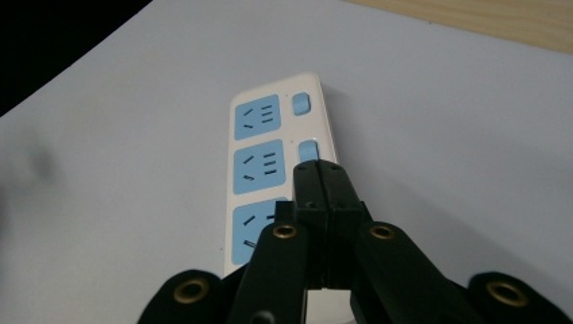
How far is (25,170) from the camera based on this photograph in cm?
32.6

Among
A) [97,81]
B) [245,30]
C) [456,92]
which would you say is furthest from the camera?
[97,81]

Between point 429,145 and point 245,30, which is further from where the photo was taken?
point 245,30

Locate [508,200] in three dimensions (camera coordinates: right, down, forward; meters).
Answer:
(0.119, 0.021, 0.155)

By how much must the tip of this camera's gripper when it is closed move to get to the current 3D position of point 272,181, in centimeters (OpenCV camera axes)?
(-1.7, 0.5, 6.4)

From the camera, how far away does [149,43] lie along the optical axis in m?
0.385

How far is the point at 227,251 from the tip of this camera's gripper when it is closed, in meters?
0.078

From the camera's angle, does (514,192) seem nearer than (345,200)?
No

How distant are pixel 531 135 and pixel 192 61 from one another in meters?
0.310

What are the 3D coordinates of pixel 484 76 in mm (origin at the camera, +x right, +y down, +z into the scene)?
(136, -59, 200)

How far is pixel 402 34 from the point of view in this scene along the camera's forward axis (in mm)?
246

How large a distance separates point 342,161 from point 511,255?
0.105 meters

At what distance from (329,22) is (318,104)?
13.4cm

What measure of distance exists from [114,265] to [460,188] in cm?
24.3

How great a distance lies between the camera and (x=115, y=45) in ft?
1.373

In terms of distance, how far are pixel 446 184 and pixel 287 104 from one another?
0.113m

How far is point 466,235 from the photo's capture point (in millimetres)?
154

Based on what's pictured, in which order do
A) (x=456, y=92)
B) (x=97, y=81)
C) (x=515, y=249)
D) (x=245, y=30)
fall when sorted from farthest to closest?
(x=97, y=81), (x=245, y=30), (x=456, y=92), (x=515, y=249)

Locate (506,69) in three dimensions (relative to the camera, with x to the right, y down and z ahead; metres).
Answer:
(0.149, -0.063, 0.198)

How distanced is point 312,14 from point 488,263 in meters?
0.267

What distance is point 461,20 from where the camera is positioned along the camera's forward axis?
0.236 m

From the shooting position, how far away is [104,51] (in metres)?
0.417

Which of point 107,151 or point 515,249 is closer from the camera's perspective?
point 515,249

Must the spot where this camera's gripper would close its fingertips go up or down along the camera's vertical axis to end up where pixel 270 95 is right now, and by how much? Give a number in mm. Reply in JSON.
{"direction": "up", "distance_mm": 55}

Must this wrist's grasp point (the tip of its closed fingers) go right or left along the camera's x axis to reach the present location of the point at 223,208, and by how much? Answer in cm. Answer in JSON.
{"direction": "left", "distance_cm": 5.4}

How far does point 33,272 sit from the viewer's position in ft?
0.795

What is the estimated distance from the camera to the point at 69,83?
404 mm
